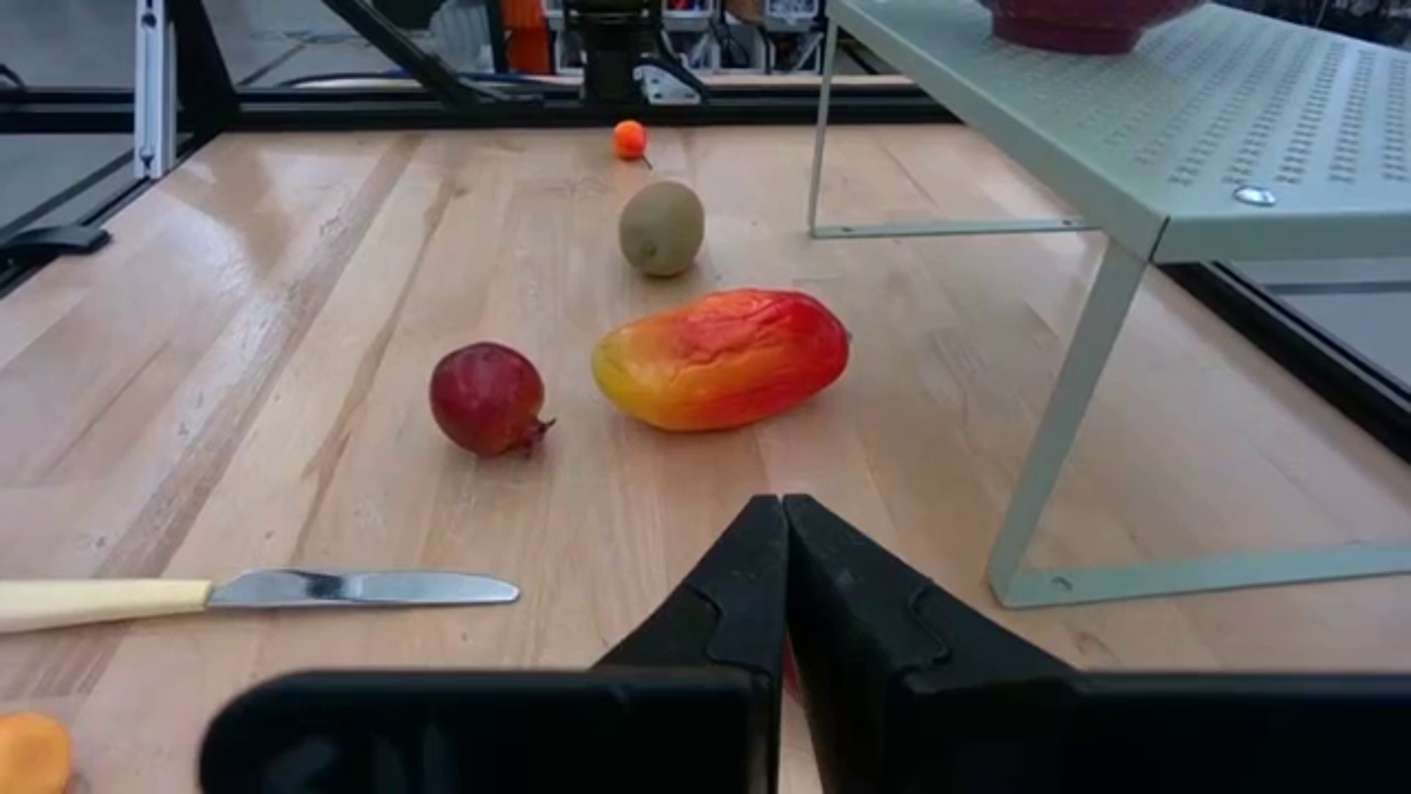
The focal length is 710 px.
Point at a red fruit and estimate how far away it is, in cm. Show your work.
Location: (488, 384)
Edge pixels: (432, 410), (544, 387)
Size in the image = √((544 − 432)² + (410 − 387)²) = 114 px
Physical size ≈ 4.8 cm
Distance = focal length × physical size / size in the image = 710 × 4.8 / 114 = 29.9 cm
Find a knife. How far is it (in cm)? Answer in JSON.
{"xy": [40, 605], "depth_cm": 24.4}
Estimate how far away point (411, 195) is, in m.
0.554
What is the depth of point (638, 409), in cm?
31.9
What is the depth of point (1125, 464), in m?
0.329
